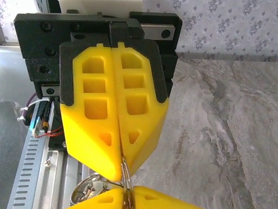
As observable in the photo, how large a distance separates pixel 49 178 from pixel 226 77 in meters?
0.575

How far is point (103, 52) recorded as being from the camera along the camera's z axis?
112 mm

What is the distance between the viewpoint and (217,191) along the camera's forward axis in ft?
1.354

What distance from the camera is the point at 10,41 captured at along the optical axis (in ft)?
2.216

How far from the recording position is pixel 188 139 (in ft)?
1.625

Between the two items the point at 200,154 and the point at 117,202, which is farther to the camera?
the point at 200,154

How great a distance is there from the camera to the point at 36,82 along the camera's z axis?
0.149 meters

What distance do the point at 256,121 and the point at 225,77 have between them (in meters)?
0.183

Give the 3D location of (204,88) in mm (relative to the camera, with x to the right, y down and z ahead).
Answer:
(187, -45, 639)

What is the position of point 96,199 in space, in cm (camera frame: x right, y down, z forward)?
(-1.5, 3.5, 7.7)

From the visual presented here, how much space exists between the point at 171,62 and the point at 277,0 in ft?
2.449

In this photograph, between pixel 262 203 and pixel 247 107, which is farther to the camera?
pixel 247 107

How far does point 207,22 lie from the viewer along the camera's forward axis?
729 millimetres

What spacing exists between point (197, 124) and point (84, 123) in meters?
0.471

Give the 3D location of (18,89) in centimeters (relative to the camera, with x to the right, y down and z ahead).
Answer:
(-30.3, -3.8, 53.4)

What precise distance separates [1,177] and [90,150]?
1.227 ft

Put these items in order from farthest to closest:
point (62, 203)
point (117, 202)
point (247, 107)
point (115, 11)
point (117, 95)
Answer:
point (247, 107), point (62, 203), point (115, 11), point (117, 95), point (117, 202)

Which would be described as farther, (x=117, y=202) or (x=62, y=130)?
(x=62, y=130)

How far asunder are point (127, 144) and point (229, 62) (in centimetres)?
75.6

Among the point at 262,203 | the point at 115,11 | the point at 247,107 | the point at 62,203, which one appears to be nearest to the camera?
the point at 115,11

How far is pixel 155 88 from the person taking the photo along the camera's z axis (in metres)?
0.108

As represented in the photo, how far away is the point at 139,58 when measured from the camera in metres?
0.115

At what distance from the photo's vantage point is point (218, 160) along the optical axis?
0.463 meters
